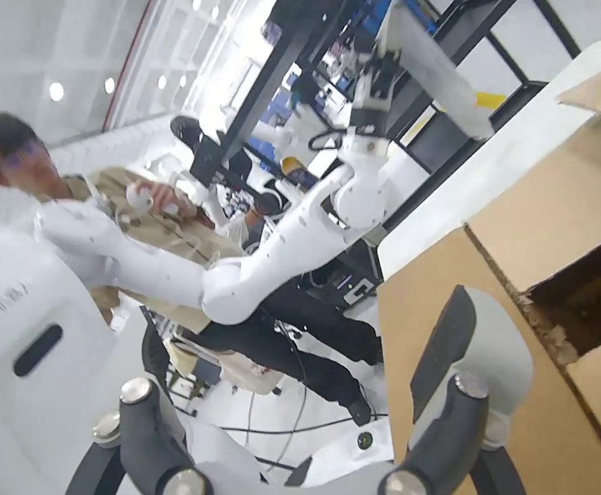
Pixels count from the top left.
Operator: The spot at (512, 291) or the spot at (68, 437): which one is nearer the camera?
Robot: The spot at (512, 291)
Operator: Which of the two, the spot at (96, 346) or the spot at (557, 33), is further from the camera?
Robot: The spot at (557, 33)
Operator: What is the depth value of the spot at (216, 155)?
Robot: Approx. 872 millimeters
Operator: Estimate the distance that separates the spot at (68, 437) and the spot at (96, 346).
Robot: Approx. 101 millimeters
